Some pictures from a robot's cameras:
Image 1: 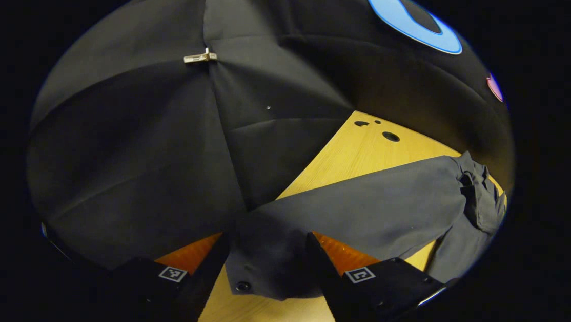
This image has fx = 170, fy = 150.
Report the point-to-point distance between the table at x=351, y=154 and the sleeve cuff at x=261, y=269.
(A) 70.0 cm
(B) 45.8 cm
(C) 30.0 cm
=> C
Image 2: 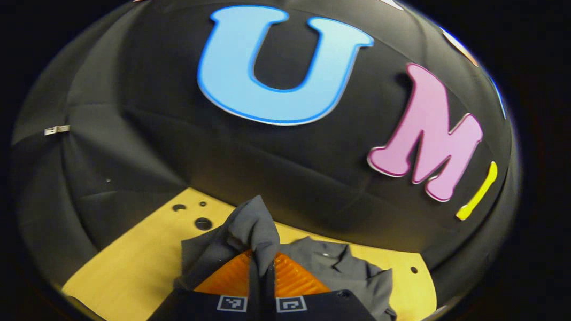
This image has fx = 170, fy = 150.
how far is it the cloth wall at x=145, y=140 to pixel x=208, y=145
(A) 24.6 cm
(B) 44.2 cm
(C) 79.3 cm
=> A
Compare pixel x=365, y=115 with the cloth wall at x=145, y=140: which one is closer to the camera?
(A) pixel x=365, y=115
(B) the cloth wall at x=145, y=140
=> A
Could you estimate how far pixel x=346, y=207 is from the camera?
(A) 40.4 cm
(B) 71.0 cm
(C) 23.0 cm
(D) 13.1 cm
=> A
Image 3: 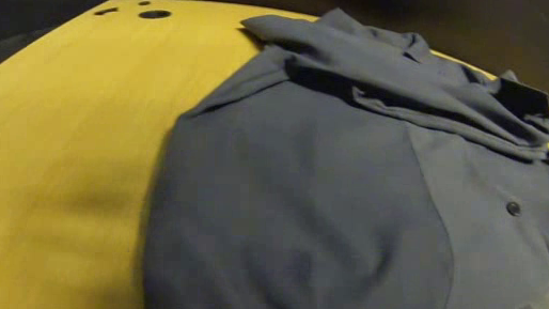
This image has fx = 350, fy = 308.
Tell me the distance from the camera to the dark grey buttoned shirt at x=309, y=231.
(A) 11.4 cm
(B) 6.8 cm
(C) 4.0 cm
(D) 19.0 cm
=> D
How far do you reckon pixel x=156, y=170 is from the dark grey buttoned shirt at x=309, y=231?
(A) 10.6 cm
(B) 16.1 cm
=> A
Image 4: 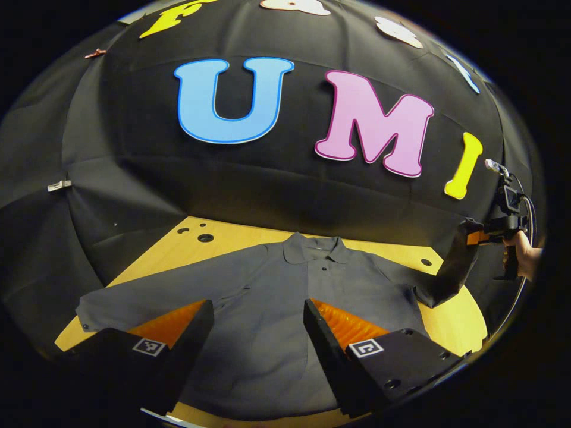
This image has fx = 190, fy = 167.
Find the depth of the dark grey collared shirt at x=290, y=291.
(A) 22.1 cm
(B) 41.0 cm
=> B
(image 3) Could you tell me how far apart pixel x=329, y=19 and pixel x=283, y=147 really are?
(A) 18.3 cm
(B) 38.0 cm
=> B
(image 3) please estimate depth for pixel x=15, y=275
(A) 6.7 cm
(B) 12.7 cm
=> B
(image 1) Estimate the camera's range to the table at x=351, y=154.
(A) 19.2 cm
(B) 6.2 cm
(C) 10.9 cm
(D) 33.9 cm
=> D
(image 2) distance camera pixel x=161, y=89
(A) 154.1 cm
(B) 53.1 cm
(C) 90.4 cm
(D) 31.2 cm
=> D
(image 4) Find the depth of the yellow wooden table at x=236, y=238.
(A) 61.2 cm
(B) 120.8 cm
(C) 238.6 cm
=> A
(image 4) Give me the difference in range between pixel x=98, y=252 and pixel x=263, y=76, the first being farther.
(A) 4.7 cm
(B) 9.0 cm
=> B
